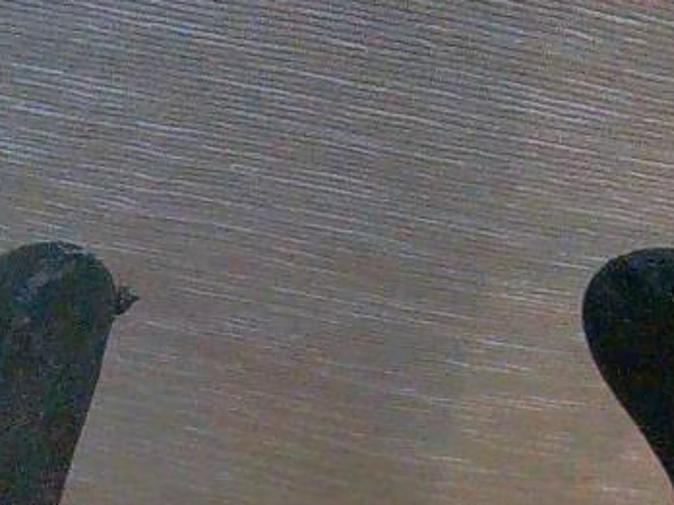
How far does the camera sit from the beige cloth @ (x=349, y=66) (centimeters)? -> 16.2 cm
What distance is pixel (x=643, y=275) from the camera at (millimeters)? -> 92 mm
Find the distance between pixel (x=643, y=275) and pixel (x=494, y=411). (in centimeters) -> 13.0 cm
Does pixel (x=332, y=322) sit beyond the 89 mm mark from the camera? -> yes
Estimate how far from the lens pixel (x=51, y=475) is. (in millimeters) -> 78 mm
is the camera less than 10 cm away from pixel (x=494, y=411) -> no
